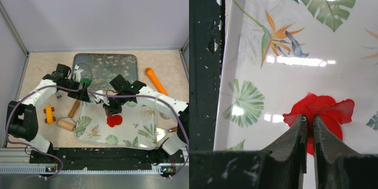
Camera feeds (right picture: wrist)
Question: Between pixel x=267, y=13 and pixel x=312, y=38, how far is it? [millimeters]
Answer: Approx. 71 mm.

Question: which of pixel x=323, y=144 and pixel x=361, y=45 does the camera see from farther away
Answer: Pixel x=361, y=45.

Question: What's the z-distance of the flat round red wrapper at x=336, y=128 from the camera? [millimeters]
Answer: Approx. 236 mm.

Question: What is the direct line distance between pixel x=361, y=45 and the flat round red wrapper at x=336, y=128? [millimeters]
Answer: Approx. 118 mm.

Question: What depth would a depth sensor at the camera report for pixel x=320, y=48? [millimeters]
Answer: Approx. 231 mm.

